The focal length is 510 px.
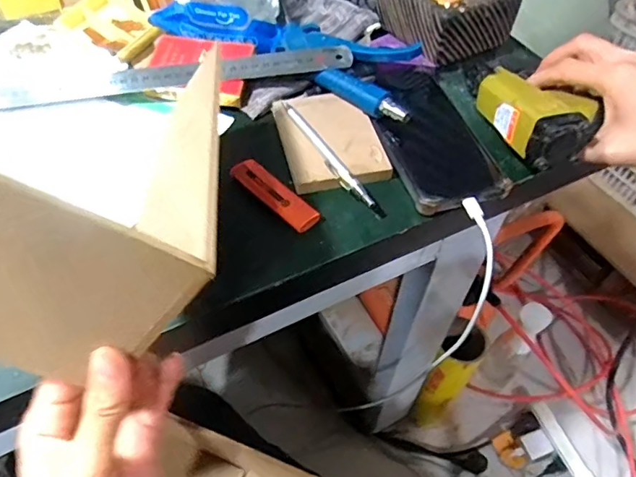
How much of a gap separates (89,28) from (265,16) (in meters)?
0.180

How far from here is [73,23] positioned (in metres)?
0.505

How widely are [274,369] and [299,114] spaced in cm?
75.0

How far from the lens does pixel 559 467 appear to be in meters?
0.980

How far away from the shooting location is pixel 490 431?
110.0 centimetres

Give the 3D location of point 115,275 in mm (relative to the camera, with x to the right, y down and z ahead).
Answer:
(-79, 15, 196)

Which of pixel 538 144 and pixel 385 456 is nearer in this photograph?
pixel 538 144

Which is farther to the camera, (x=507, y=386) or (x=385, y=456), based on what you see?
(x=507, y=386)

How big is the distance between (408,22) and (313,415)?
76.0cm

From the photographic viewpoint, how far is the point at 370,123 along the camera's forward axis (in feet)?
1.452

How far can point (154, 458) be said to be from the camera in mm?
272

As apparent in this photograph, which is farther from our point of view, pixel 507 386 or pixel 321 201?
pixel 507 386

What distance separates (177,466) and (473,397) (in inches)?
28.79

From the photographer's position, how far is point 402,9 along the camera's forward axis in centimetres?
49.4

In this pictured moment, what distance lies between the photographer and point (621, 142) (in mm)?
384

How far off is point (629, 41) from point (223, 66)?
0.925 metres

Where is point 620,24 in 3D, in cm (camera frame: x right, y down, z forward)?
(59.8, -42.4, 101.9)

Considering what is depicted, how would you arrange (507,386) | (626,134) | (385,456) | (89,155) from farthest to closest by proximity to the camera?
(507,386) → (385,456) → (89,155) → (626,134)

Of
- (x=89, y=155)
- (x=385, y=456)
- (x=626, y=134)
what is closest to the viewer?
(x=626, y=134)

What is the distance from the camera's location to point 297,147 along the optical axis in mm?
426

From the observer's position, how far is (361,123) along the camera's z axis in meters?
0.444

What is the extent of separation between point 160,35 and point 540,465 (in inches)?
39.06

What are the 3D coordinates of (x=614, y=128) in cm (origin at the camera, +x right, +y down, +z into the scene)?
(22.3, -8.3, 38.7)
